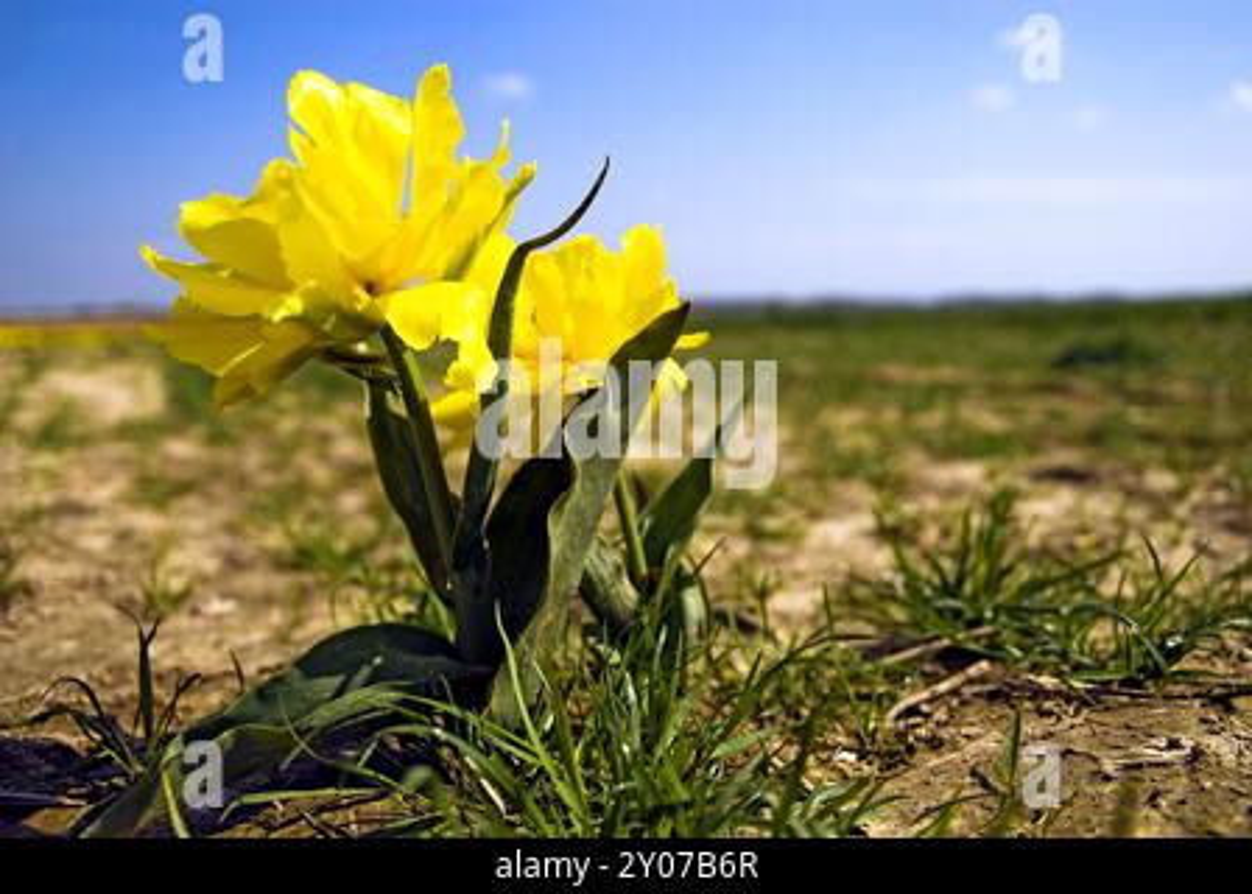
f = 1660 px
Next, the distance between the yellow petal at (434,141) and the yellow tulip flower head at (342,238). The distance is about 4.0cm.
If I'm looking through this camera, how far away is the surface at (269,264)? About 48.3cm.
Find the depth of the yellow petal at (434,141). That's 48.2cm.
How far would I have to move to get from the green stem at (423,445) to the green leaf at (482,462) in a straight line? ~1.9cm
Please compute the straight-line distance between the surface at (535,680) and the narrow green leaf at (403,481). ~7.9cm
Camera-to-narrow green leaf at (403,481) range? It's about 55.1cm away.
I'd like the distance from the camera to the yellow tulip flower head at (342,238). I'd estimate 47.5cm.
